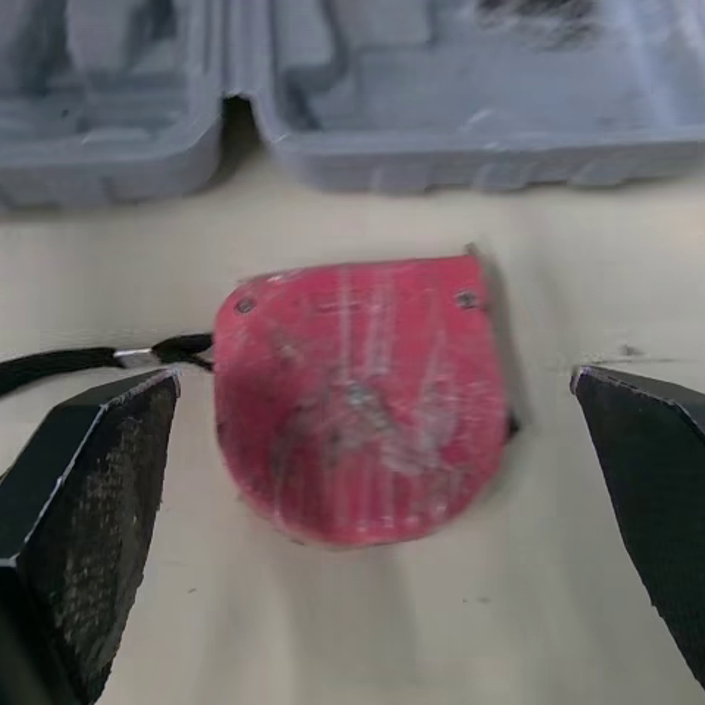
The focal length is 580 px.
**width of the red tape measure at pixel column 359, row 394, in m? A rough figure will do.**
roughly 0.06 meters

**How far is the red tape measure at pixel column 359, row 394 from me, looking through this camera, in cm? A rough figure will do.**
12 centimeters or so.

